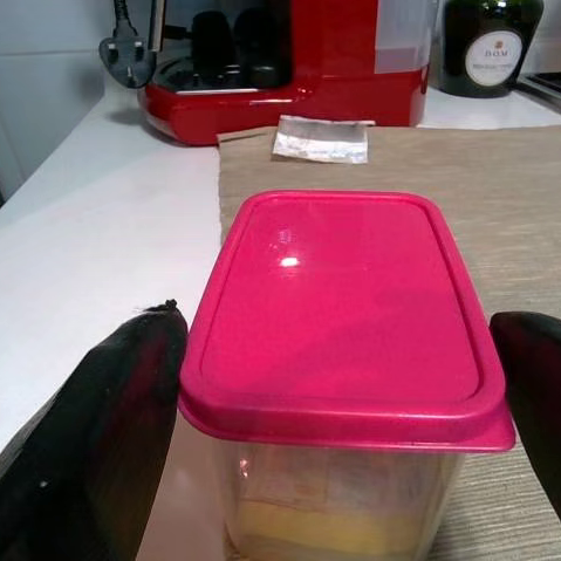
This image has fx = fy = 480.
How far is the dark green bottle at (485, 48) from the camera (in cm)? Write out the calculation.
Physical span ≈ 8.7 cm
Edges: (442, 48), (527, 48)
Span in the image = 527 − 442 = 85 px
Depth = focal length × physical span / span in the image = 480 × 8.7 / 85 = 49.1 cm
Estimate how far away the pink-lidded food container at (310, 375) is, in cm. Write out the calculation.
Physical span ≈ 5.8 cm
Edges: (182, 375), (503, 375)
Span in the image = 503 − 182 = 321 px
Depth = focal length × physical span / span in the image = 480 × 5.8 / 321 = 8.7 cm
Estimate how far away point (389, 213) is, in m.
0.137
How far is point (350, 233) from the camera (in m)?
0.129
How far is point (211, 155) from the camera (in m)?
0.382
